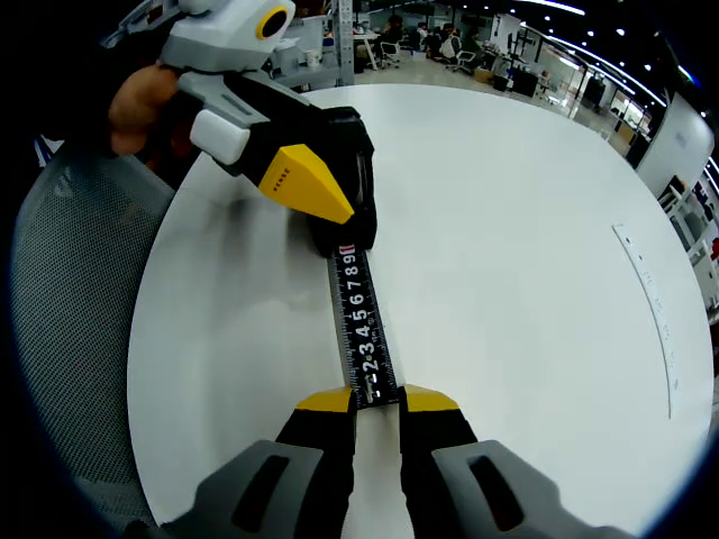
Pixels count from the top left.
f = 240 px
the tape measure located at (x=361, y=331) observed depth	125mm.
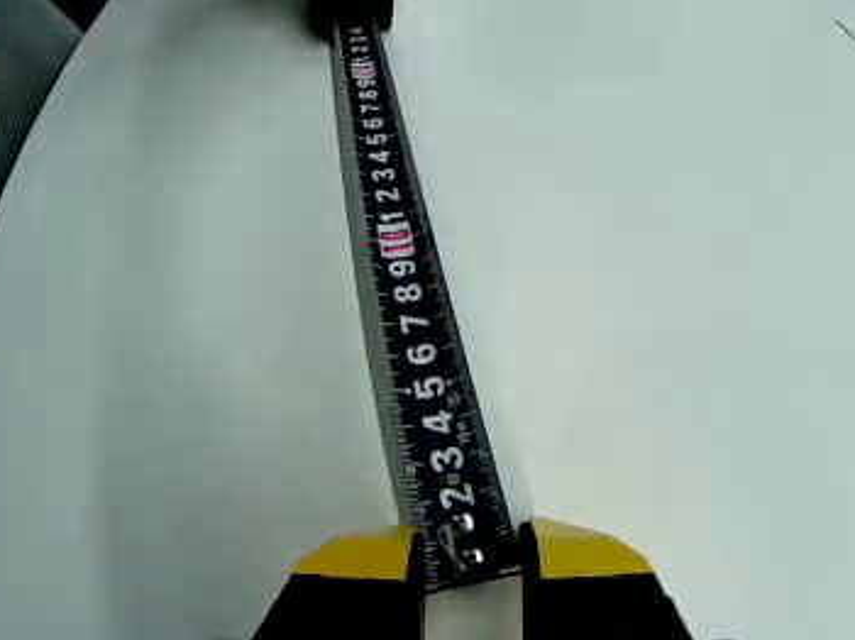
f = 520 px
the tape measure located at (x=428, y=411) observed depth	131mm.
